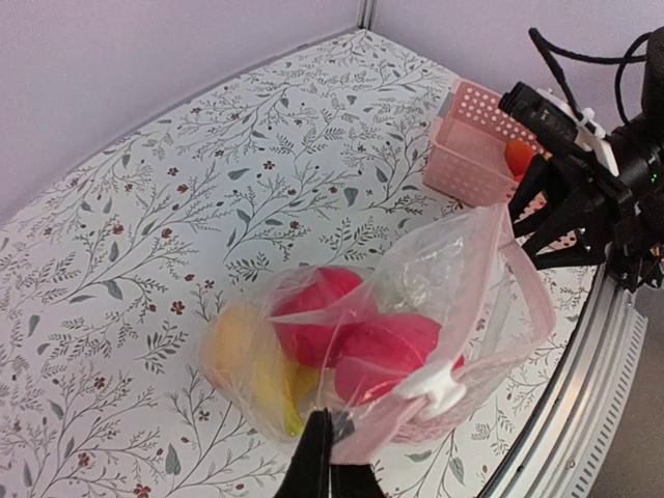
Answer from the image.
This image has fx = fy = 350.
Of the spot at (x=167, y=481) and the spot at (x=64, y=135), the one farther from the camera is the spot at (x=64, y=135).
The direct distance between the spot at (x=67, y=443) and the spot at (x=411, y=448) works out to 37 cm.
Checking the spot at (x=411, y=448) against the spot at (x=609, y=168), the one with less depth is the spot at (x=609, y=168).
The camera sees the spot at (x=357, y=447) at a depth of 7 cm.
The spot at (x=64, y=135) and the spot at (x=189, y=64) are 25 cm apart.
Looking at the spot at (x=189, y=64) and the spot at (x=67, y=443), what sits nearer the lens is the spot at (x=67, y=443).
